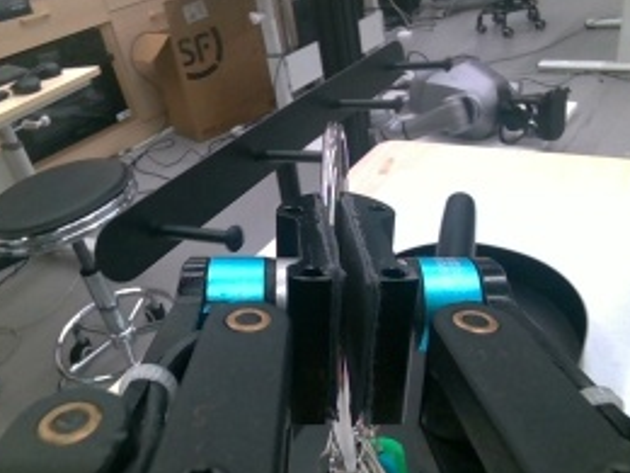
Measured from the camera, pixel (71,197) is 0.99 m away.
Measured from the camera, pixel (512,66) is 2.62 m away.
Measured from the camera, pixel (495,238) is 0.46 m away.
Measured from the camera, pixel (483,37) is 3.13 m away.
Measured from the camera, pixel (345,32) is 1.28 m away.
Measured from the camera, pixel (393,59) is 0.33 m away.
